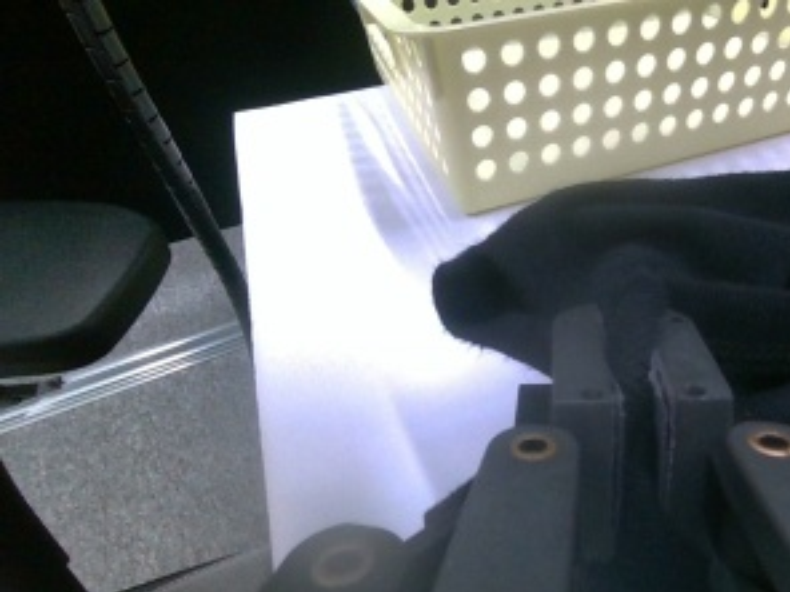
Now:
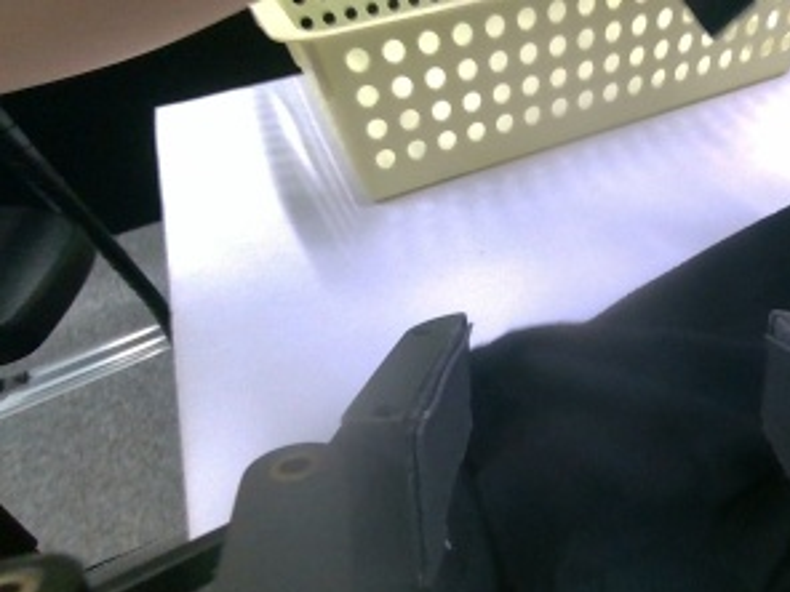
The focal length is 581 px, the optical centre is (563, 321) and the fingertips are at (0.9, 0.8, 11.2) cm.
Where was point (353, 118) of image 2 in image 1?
[460, 123]
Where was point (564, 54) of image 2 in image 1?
[681, 69]
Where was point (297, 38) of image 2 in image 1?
[416, 31]
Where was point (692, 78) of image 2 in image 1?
out of view
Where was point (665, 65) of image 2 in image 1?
[779, 87]
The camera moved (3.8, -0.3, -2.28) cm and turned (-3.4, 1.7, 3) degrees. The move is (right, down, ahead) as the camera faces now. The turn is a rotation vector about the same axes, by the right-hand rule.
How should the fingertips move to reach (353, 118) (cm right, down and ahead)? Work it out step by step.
Match in image 1: (460, 123)
Lens distortion: small
Without the rotation = (460, 123) rotated by (3.4, -1.7, -3) degrees = (428, 89)
Shift in x = 428 - 353 = 75 px
Pixels from centre = 428 - 563 = -135 px
Depth = (focal length * move right - pixels from centre * move ahead) / shift = (581 * 3.8 - (-135) * (-2.28)) / 75 = (2207.8 - 307.8) / 75 = 1900 / 75 = 25.3 cm
Right of the camera = (x - centre x) * depth / focal length = (353 - 563) * 25.3 / 581 = -9.1 cm
Down from the camera = (y - centre y) * depth / focal length = (118 - 321) * 25.3 / 581 = -8.8 cm
From the fingertips = (right, down, depth) - fingertips = (-9.1, -8.8, 25.3) - (0.9, 0.8, 11.2) = (-10.0, -9.6, 14.1) cm
Would closing now pinch that exact spot? no
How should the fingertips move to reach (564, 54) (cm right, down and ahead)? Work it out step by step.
Match in image 1: (681, 69)
Lens distortion: small
Without the rotation = (681, 69) rotated by (3.4, -1.7, -3) degrees = (652, 23)
Shift in x = 652 - 564 = 88 px
Pixels from centre = 652 - 563 = 89 px
Depth = (focal length * move right - pixels from centre * move ahead) / shift = (581 * 3.8 - 89 * (-2.28)) / 88 = (2207.8 - (-202.92)) / 88 = 2410.72 / 88 = 27.4 cm
Right of the camera = (x - centre x) * depth / focal length = (564 - 563) * 27.4 / 581 = 0.0 cm
Down from the camera = (y - centre y) * depth / focal length = (54 - 321) * 27.4 / 581 = -12.6 cm
From the fingertips = (right, down, depth) - fingertips = (0.0, -12.6, 27.4) - (0.9, 0.8, 11.2) = (-0.9, -13.4, 16.2) cm
Would closing now pinch that exact spot? no
